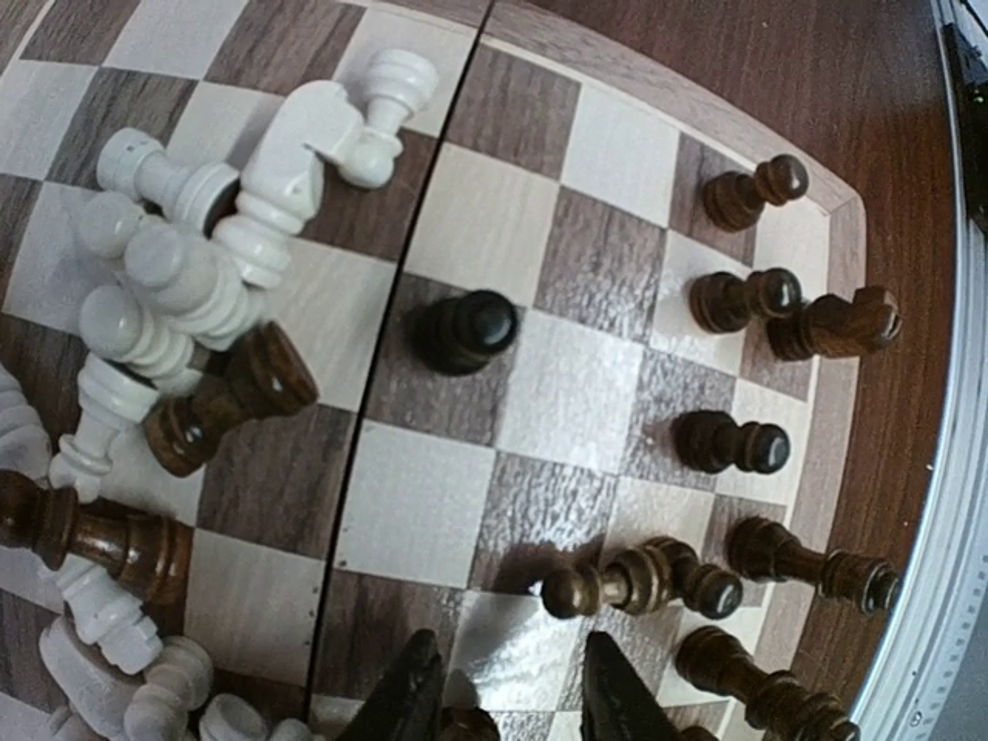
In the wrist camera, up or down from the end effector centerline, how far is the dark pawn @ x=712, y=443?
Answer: Up 2.9 centimetres
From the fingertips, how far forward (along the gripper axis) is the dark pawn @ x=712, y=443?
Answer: 3.3 centimetres
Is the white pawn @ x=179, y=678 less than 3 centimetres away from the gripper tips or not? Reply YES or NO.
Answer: NO
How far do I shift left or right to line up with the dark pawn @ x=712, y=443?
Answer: Right 4.5 centimetres
